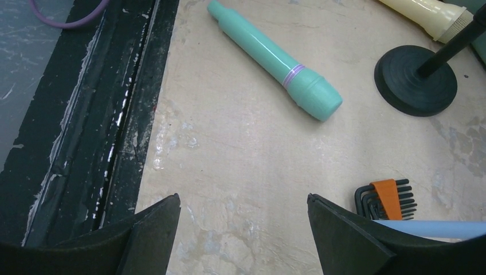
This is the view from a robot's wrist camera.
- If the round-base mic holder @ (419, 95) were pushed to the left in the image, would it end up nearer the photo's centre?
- yes
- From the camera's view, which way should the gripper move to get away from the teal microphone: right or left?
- left
